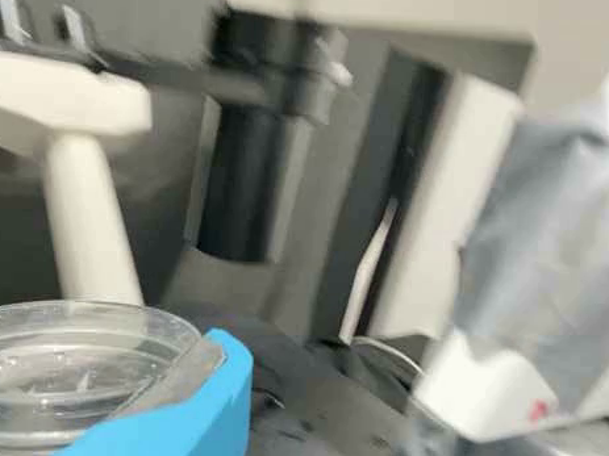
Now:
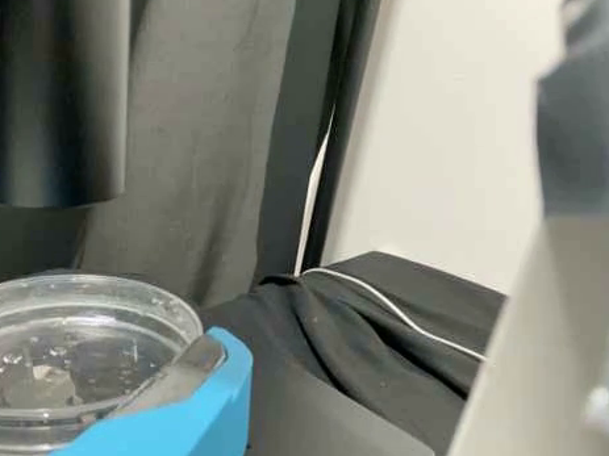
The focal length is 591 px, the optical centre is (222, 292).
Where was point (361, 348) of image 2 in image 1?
[395, 406]
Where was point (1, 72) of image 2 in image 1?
[234, 196]
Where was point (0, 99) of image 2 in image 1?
[231, 207]
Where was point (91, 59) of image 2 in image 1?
[275, 193]
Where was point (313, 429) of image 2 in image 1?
[358, 410]
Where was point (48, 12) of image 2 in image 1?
[261, 172]
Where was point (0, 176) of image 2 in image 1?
[222, 242]
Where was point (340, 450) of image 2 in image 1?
[374, 422]
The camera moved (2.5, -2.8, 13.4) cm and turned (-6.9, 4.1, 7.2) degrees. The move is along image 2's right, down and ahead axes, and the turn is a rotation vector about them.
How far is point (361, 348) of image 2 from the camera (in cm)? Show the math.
In image 1: (395, 406)
Lens distortion: small
With the camera's turn undone = (395, 406) rotated by (6.9, -4.1, -7.2) degrees = (356, 313)
Parallax in y = 313 - 348 = -35 px
Pixels from centre = 313 - 292 = 21 px
Depth = (focal length * move down - pixels from centre * move ahead) / parallax = (591 * (-2.8) - 21 * 13.4) / (-35) = (-1654.8 - 281.4) / (-35) = -1936.2 / (-35) = 55.3 cm
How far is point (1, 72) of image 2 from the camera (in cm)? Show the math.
In image 1: (234, 196)
Lens distortion: small
With the camera's turn undone = (234, 196) rotated by (6.9, -4.1, -7.2) degrees = (174, 123)
Parallax in x = 174 - 1 = 173 px
Pixels from centre = 174 - 222 = -48 px
Depth = (focal length * move right - pixels from centre * move ahead) / parallax = (591 * 2.5 - (-48) * 13.4) / 173 = (1477.5 - (-643.2)) / 173 = 2120.7 / 173 = 12.3 cm
